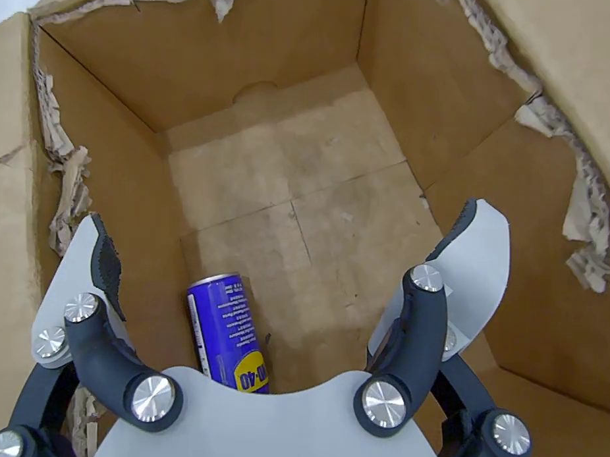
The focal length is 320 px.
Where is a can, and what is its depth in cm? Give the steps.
Position in the image: (226, 336)
Opposite edges: (196, 346), (254, 330)
Apparent span = √((254 - 196)² + (346 - 330)²) = 60 px
Actual span ≈ 4.1 cm
Distance = focal length × actual span / apparent span = 320 × 4.1 / 60 = 21.9 cm
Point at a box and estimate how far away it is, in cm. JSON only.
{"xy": [278, 83], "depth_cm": 30.7}
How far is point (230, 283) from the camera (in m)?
0.233
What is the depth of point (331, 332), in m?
0.256
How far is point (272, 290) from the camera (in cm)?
27.5
